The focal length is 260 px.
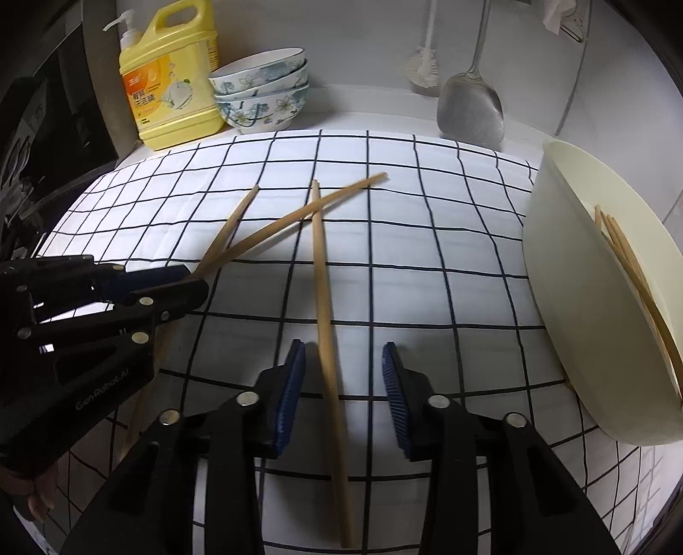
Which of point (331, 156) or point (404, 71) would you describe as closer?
point (331, 156)

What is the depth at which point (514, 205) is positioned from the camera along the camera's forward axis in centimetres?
20.6

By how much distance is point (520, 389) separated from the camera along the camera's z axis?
4.60 inches

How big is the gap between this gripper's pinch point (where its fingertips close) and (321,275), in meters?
0.053

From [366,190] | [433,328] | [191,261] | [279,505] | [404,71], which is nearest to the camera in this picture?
[279,505]

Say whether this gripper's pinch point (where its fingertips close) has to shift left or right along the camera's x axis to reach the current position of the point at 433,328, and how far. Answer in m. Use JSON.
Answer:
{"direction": "right", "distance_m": 0.048}

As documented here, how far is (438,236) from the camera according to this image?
17.6 centimetres

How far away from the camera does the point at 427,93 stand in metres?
0.286

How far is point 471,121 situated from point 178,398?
38.6 cm

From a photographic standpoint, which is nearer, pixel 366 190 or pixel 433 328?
pixel 433 328

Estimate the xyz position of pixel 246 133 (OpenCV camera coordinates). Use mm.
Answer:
(-117, -190, 261)

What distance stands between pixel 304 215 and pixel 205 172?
132 mm

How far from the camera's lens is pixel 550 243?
0.118m

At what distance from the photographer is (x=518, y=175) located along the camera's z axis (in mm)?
223

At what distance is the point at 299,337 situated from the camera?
13.3cm

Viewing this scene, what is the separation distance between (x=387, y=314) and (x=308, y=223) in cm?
8.5

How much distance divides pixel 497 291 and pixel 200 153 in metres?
0.309

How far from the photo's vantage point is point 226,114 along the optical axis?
230 mm

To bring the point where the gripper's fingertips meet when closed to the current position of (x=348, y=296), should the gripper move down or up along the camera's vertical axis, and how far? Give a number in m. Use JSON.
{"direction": "up", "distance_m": 0.034}

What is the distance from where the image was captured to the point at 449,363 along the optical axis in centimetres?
12.6

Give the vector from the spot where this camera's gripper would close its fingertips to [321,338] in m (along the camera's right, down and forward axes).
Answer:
(-0.012, -0.013, 0.002)

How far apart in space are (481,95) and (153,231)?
0.380 meters

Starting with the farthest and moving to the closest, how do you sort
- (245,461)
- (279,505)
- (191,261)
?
(191,261) → (279,505) → (245,461)

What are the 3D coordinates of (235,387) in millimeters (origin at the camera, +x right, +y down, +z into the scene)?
(-53, 48, 117)

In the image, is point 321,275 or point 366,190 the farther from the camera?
point 366,190

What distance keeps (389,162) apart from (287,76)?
14.8 cm

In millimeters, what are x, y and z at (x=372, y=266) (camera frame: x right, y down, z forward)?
(18, -15, 159)
